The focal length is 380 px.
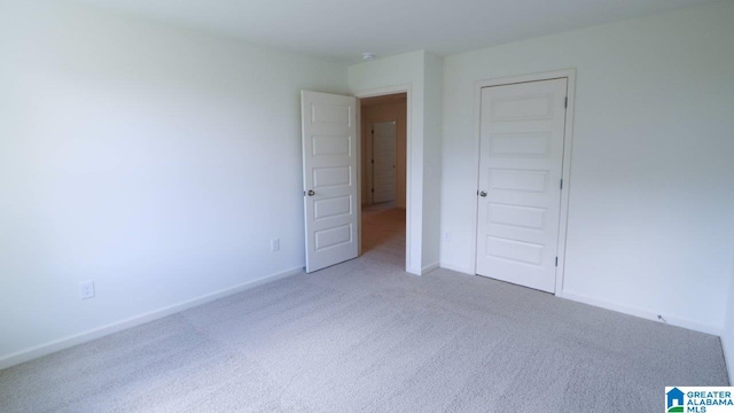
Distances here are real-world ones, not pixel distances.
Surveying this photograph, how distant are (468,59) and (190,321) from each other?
140 inches

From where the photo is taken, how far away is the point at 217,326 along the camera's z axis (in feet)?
9.73

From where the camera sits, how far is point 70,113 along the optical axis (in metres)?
2.58

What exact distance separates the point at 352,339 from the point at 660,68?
3.05 meters

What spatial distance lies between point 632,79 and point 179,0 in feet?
11.0

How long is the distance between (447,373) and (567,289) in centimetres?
177

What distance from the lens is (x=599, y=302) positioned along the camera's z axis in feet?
10.8

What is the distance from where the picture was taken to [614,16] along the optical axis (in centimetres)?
282

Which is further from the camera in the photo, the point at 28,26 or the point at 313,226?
the point at 313,226

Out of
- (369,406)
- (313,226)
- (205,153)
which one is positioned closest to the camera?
(369,406)

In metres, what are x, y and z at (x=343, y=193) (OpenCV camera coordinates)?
(-0.28, -0.16, 4.45)

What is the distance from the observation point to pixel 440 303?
11.0 feet

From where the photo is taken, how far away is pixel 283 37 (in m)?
3.32

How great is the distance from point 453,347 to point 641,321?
1.61 meters

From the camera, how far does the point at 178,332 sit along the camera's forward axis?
289 centimetres

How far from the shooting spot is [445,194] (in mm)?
4215

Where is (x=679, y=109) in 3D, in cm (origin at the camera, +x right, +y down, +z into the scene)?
(230, -71, 277)

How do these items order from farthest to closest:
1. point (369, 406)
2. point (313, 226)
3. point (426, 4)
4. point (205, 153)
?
point (313, 226)
point (205, 153)
point (426, 4)
point (369, 406)

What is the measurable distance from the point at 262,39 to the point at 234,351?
2.62 metres

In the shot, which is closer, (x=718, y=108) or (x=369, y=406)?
(x=369, y=406)

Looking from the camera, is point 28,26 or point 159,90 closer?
point 28,26

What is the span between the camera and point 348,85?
178 inches

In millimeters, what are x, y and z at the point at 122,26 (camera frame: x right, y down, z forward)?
(-1793, -1314, 2762)
